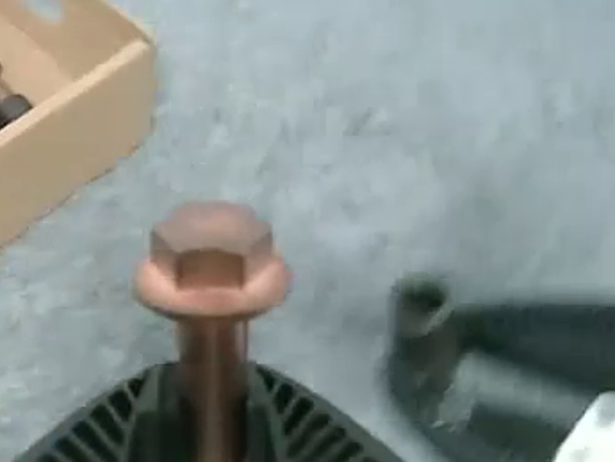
Distance of the copper bolt at pixel 213,355 from camera < 30 cm?

yes

How far is the spot at 90,439 from where the picture was taken? Use a full sentence.

The picture puts the spot at 90,439 at a depth of 10.9 cm.

If I drew a straight line from the spot at 430,65 to the copper bolt at pixel 213,355, how long would it be? Use a full sentence.

The direct distance between the spot at 430,65 and the copper bolt at pixel 213,355 works out to 39.0 cm.

Let me know how far beyond the spot at 27,248 the spot at 530,159 sits along the viewing direction. Use a full sentence.

The difference in camera distance, the spot at 530,159 minus the spot at 27,248, is 8.7 cm.

Check whether the distance from the camera to the spot at 430,65 exceeds 100 cm.

no

